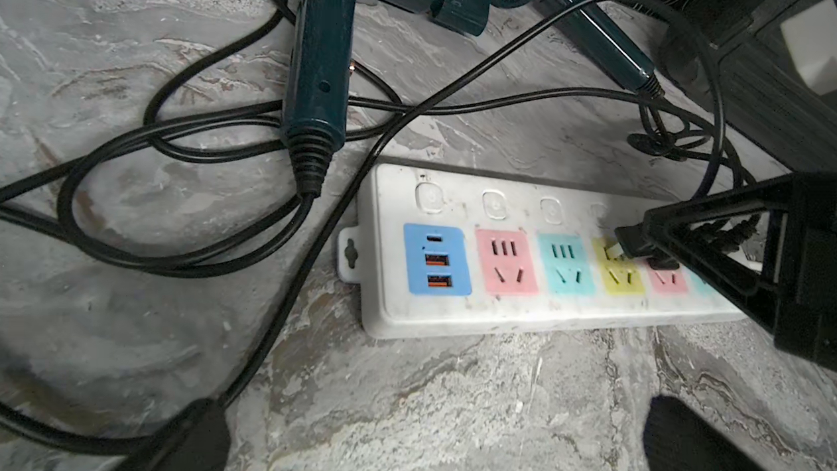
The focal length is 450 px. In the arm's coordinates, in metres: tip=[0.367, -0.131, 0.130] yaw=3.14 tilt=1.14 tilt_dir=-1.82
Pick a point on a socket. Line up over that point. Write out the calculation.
Socket: at (614, 252)
Where the gripper would land: (306, 462)
Error right in the image ≈ 0.166 m
Error up in the image ≈ 0.106 m
Image right, in the arm's axes = (cos(yaw), sin(yaw)) = (cos(3.14), sin(3.14)) = (-1.000, 0.002)
Image up, in the arm's axes = (-sin(yaw), cos(yaw)) = (-0.002, -1.000)
Move = error right × image right + error up × image up = 0.166 × (-1.000, 0.002) + 0.106 × (-0.002, -1.000) = (-0.166, -0.106) m
Target = tip + move = (0.367, -0.131) + (-0.166, -0.106) = (0.201, -0.237) m
Length of the move = √((-0.166)² + (-0.106)²) = 0.197 m
Lined up to begin with (within 0.02 m)? 0.197 ≥ 0.02, so no
